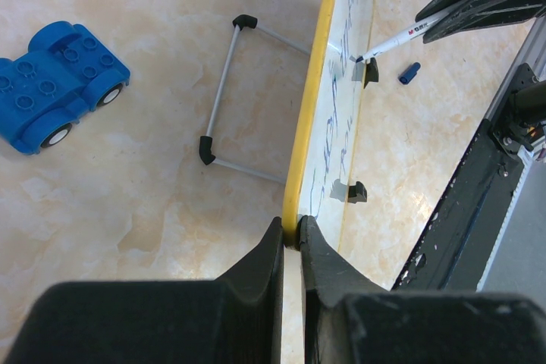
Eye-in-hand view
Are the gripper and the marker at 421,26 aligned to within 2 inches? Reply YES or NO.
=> NO
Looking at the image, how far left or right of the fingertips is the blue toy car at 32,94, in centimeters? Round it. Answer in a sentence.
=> The horizontal offset in the image from the tool tip to the blue toy car at 32,94 is 17 centimeters to the left.
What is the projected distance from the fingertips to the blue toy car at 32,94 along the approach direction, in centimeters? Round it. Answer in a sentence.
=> The axial distance from the jaws to the blue toy car at 32,94 is 10 centimeters.
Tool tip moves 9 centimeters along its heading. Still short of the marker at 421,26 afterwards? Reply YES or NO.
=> YES
